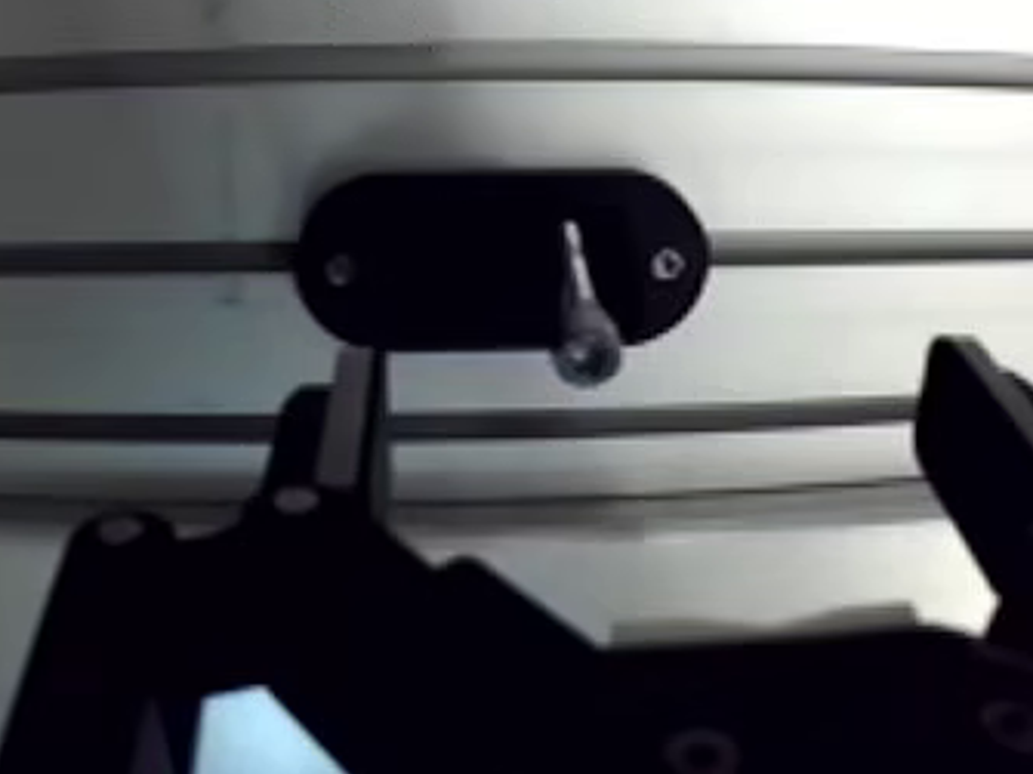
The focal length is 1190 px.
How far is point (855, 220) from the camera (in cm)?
30.4
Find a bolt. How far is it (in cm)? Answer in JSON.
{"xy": [581, 312], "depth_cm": 26.2}
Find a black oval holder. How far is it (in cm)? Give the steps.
Position in the image: (448, 245)
Edges: (291, 259), (710, 259)
Size in pixels = 710 - 291 = 419 px
Real size ≈ 10.5 cm
Distance from the camera = focal length · real size / size in pixels = 1190 · 10.5 / 419 = 29.8 cm
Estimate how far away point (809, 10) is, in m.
0.285
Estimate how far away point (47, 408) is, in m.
0.315
